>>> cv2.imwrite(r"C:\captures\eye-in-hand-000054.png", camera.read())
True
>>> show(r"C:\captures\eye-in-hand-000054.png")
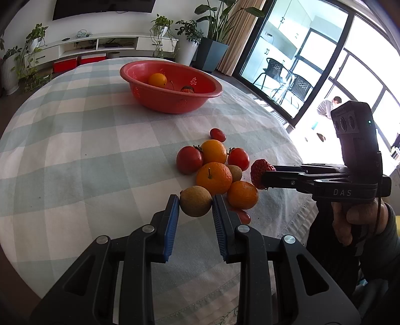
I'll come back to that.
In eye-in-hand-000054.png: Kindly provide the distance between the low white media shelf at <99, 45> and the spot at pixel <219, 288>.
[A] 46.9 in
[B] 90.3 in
[B]
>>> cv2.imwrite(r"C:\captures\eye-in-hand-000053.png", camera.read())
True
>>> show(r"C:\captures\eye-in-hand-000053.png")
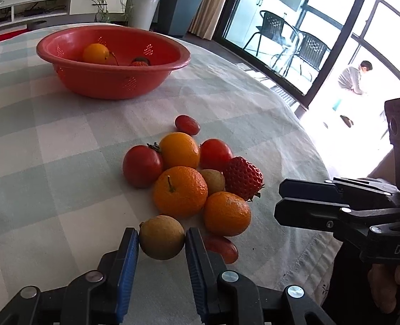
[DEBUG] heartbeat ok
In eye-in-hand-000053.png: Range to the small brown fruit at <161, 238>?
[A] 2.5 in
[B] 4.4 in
[B]
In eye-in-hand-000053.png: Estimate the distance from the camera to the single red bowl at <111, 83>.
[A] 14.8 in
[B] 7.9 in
[B]
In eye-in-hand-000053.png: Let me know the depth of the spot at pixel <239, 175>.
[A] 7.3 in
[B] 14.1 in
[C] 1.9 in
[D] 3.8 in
[A]
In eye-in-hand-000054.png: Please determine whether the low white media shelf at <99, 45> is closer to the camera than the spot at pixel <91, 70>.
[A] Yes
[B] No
[B]
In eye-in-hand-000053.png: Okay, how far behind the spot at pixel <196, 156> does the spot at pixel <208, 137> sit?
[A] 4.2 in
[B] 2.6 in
[B]
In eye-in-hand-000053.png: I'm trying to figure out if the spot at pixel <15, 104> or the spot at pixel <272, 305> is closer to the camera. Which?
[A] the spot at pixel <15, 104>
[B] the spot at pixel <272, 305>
[B]
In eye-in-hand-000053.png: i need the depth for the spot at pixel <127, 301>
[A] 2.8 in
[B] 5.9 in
[A]
